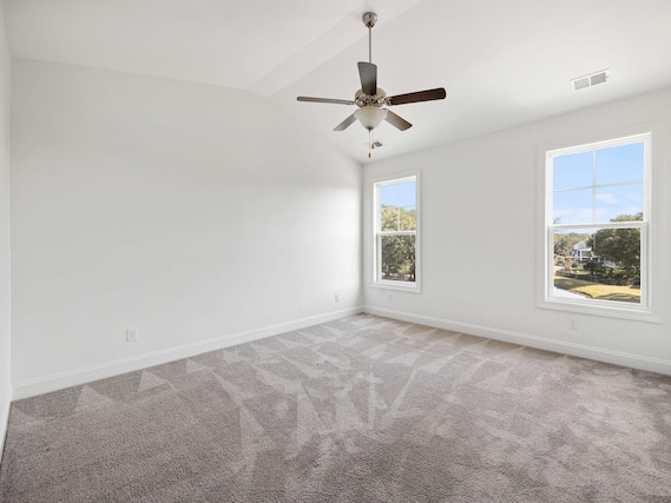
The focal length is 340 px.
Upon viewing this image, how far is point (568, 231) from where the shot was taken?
352cm

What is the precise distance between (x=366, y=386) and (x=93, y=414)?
2.05m

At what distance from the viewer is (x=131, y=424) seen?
2.37 m

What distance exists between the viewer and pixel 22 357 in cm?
282

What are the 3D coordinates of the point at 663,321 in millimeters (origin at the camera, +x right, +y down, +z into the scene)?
(2949, 626, 2890)

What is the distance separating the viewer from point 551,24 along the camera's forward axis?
245cm

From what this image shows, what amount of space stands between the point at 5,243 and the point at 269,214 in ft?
7.94

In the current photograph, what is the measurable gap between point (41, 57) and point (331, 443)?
3.71m

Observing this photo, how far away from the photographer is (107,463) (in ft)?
6.46

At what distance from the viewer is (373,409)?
246cm

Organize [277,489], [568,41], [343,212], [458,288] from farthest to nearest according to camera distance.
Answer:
[343,212] > [458,288] > [568,41] > [277,489]

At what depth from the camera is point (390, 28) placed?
9.28 feet

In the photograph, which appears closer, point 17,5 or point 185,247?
point 17,5

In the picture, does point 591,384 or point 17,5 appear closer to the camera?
point 17,5

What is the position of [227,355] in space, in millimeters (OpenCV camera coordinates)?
(-1164, 1122, 3690)

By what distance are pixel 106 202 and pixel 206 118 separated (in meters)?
1.37

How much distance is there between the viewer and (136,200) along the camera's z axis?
334 cm

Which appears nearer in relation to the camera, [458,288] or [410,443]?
[410,443]

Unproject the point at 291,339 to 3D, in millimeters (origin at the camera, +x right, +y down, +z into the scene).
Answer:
(-530, 1093, 4181)

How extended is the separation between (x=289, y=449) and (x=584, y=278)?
3.36 metres

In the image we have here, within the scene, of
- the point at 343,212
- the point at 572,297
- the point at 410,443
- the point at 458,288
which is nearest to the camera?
the point at 410,443

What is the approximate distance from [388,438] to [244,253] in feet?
9.02

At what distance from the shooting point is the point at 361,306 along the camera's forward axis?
5.59 metres
